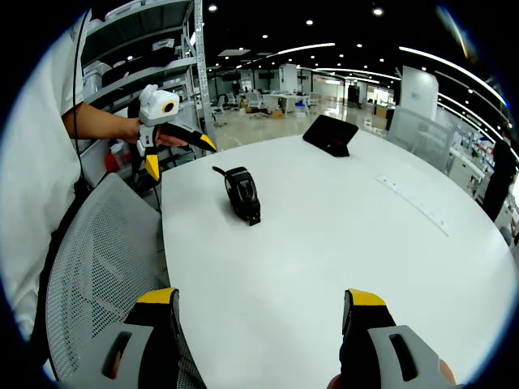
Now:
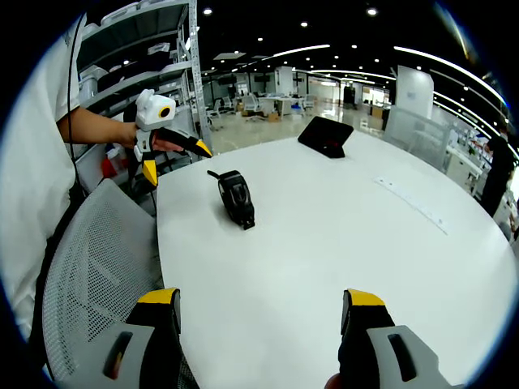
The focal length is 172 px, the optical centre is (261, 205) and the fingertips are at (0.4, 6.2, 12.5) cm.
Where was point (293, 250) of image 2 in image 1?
[297, 247]
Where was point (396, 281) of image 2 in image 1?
[397, 281]
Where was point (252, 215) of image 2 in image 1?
[258, 211]
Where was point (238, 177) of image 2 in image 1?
[244, 173]
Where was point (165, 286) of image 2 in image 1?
[170, 280]
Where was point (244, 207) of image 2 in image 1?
[251, 203]
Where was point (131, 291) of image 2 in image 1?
[136, 285]
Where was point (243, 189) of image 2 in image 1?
[250, 185]
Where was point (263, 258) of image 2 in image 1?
[268, 255]
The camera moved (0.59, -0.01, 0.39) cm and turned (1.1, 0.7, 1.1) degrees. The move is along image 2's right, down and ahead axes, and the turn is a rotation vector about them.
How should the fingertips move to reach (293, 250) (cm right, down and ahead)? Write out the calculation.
Same point in image 1: (297, 247)
Lens distortion: small
With the camera's turn undone = (297, 247) rotated by (-1.1, -0.7, -1.1) degrees = (296, 250)
Disparity in x = 296 - 293 = 3 px, too small to triangulate
Depth ≈ 26.8 cm
Right of the camera ≈ 5.3 cm
Down from the camera ≈ 7.2 cm
Offset = (right, down, depth) - fingertips = (5.3, 7.2, 26.8) - (0.4, 6.2, 12.5) = (4.9, 1.0, 14.3) cm
Would the fingertips close on that exact spot? no
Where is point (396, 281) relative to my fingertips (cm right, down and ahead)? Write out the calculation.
Same point in image 1: (397, 281)
Lens distortion: too large to triangulate
Depth ≈ 19.2 cm
Right of the camera ≈ 21.9 cm
Down from the camera ≈ 12.2 cm
Offset = (right, down, depth) - fingertips = (21.9, 12.2, 19.2) - (0.4, 6.2, 12.5) = (21.5, 6.0, 6.7) cm
Would the fingertips close on that exact spot? no
